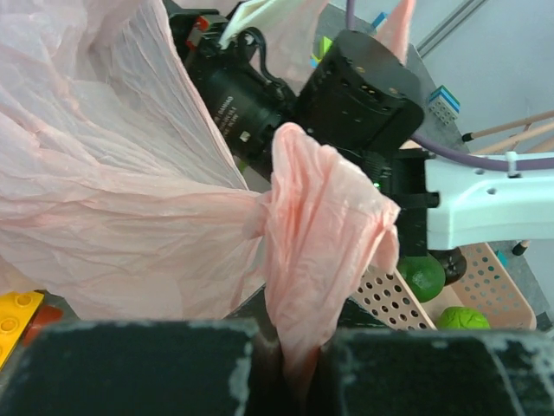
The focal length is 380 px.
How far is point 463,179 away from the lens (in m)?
0.25

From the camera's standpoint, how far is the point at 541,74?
749 millimetres

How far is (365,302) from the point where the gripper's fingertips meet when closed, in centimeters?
29.3

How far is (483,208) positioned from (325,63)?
0.464 ft

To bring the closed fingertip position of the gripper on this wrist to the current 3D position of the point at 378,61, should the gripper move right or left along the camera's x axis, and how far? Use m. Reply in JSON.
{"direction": "right", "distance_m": 0.047}

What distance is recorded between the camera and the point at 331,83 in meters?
0.20

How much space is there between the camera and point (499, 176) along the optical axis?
0.24 m

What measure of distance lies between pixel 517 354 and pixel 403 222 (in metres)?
0.24

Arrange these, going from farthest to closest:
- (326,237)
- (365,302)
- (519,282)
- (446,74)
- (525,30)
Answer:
1. (446,74)
2. (525,30)
3. (519,282)
4. (365,302)
5. (326,237)

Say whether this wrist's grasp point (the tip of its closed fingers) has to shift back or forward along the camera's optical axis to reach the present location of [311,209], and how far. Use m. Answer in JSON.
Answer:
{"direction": "back", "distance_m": 0.062}

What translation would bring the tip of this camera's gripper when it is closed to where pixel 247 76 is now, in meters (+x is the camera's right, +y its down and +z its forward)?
(-0.029, -0.102, 0.089)

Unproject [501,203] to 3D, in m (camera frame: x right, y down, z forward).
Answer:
(0.149, -0.003, 0.236)

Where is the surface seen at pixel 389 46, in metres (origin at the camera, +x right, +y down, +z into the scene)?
(0.069, -0.099, 0.224)

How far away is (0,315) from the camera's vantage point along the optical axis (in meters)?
0.23

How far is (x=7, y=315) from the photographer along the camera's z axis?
23.6cm

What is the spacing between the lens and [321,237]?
0.277ft

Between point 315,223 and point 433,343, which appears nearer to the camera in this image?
point 433,343

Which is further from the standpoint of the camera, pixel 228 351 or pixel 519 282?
pixel 519 282

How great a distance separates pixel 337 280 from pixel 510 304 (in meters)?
0.51

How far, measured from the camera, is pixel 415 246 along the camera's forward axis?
0.886 feet

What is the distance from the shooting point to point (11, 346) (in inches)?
9.05

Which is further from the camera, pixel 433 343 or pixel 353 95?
pixel 353 95

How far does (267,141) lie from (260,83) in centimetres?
3.7

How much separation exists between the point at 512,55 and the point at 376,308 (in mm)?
728

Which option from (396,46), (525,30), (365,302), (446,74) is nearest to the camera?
(396,46)

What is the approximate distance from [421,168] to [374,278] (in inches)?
6.56

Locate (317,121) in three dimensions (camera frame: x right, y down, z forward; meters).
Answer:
(0.024, -0.051, 0.220)
